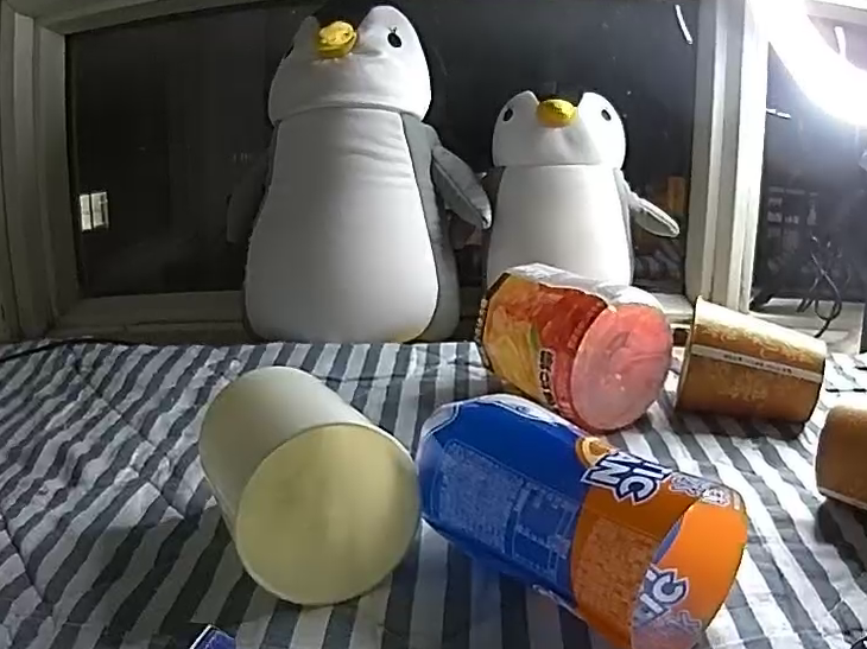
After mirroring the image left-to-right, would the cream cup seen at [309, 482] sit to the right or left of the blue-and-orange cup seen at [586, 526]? right
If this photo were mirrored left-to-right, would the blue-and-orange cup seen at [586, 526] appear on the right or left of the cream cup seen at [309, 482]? left
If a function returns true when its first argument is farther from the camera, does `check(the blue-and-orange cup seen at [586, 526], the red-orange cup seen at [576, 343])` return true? no
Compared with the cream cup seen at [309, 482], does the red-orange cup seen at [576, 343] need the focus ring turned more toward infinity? yes
